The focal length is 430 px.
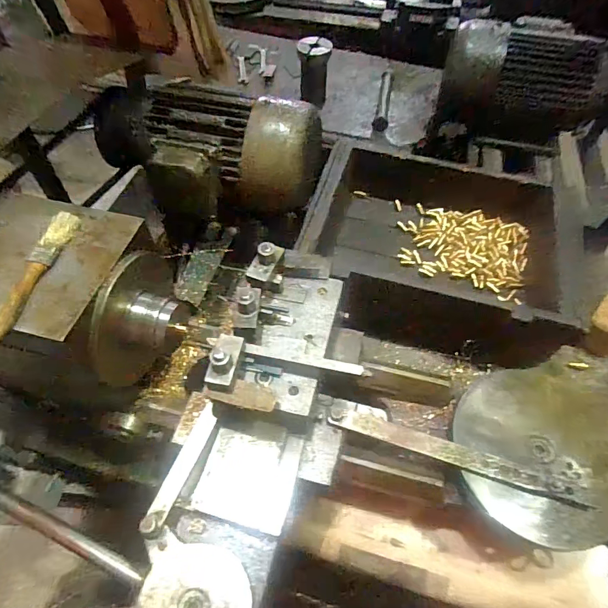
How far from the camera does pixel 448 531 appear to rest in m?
0.524

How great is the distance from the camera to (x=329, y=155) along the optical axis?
77.7 centimetres

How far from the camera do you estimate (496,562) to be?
1.679 ft

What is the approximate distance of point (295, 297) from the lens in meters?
0.516

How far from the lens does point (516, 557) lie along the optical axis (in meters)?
0.508

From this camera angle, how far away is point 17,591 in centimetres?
118.8

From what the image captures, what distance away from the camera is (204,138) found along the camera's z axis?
629mm

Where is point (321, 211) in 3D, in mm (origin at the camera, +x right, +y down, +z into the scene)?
(28, -151, 696)

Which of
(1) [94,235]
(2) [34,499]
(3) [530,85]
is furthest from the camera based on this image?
(3) [530,85]

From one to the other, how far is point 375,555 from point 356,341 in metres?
0.262

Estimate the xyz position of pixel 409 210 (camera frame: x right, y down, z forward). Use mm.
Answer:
(205, -183, 834)

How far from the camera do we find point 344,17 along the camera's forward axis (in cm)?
113.3

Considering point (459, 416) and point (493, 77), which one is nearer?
point (459, 416)

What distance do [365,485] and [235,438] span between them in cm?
19.1

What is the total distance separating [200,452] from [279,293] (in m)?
0.199

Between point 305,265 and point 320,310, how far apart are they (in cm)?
6.3

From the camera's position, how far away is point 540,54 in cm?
73.0

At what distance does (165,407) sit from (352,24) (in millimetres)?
1100

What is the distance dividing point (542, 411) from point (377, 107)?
654 mm

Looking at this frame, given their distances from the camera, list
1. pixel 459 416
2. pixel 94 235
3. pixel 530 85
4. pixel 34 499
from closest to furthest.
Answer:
1. pixel 94 235
2. pixel 459 416
3. pixel 34 499
4. pixel 530 85

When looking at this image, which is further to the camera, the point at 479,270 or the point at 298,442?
the point at 479,270

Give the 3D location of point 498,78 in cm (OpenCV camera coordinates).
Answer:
(34.8, -40.4, 76.3)

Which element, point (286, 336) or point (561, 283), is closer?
point (286, 336)
